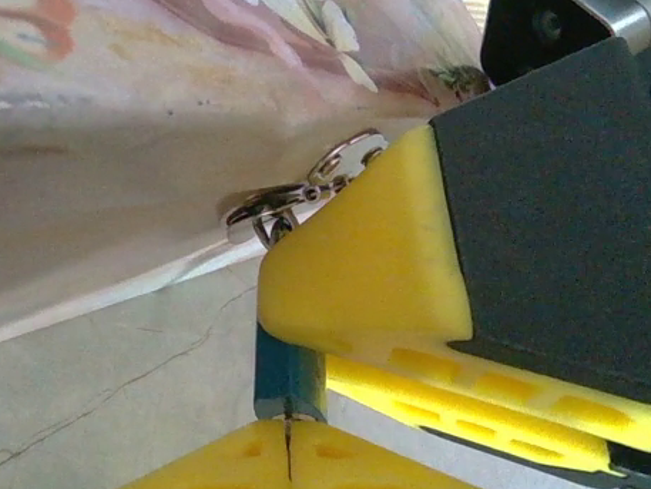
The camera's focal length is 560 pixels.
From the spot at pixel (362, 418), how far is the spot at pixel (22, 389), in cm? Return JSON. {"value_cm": 11.1}
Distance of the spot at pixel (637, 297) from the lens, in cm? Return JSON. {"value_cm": 7.0}
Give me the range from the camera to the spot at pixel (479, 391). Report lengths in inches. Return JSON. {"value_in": 3.3}
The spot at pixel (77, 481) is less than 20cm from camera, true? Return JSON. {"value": true}
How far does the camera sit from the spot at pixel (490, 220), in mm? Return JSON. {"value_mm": 78}
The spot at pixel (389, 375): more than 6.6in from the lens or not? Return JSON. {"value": false}
